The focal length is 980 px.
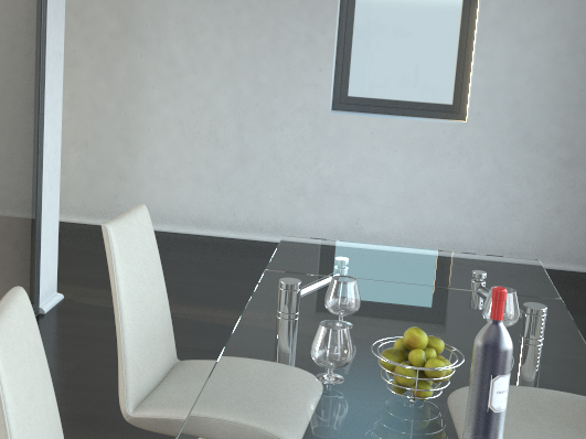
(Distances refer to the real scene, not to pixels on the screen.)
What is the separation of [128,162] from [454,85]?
2.26 meters

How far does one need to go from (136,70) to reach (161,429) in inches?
165

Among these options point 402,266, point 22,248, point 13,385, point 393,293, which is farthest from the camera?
point 22,248

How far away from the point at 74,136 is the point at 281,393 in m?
4.79

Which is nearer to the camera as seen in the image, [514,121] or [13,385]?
[13,385]

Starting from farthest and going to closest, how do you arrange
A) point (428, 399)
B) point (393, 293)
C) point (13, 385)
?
point (393, 293) > point (428, 399) > point (13, 385)

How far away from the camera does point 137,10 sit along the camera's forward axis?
6.42 meters

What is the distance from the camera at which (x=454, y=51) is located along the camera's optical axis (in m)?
6.47

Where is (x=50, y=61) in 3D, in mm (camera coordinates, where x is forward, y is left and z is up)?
(4625, 1159, 756)

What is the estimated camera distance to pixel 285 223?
6.61 meters

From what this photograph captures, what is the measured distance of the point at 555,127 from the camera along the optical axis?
20.6ft

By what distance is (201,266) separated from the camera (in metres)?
5.89

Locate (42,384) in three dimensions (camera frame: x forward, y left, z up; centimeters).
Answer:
(199, 51, -33)

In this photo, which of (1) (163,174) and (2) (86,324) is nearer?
(2) (86,324)

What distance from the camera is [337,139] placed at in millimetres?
6456

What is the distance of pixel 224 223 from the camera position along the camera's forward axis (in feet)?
21.8

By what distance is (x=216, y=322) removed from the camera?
4899 millimetres

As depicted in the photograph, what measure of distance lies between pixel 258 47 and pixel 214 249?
135 centimetres

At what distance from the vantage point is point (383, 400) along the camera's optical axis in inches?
86.0

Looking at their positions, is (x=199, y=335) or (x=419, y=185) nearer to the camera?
(x=199, y=335)

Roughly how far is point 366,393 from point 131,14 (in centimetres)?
472

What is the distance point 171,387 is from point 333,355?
0.79 m

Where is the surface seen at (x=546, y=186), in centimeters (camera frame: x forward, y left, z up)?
(637, -164, 21)
